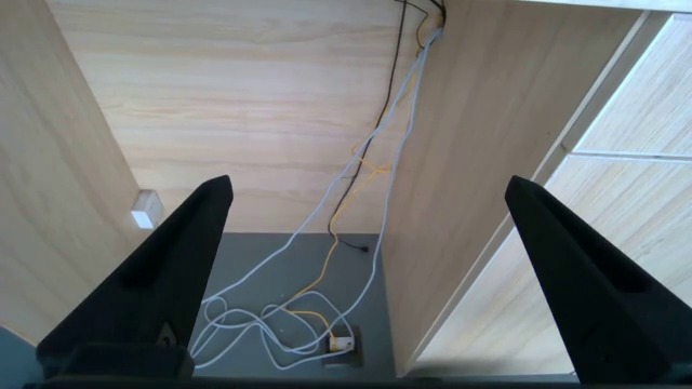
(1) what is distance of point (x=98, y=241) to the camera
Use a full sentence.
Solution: From the lens, point (x=98, y=241) is about 84.3 cm away.
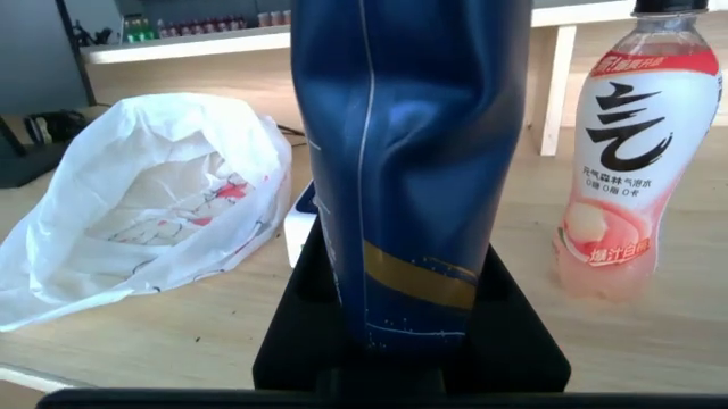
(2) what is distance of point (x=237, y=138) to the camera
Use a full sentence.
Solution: From the lens, point (x=237, y=138) is about 50.9 cm away.
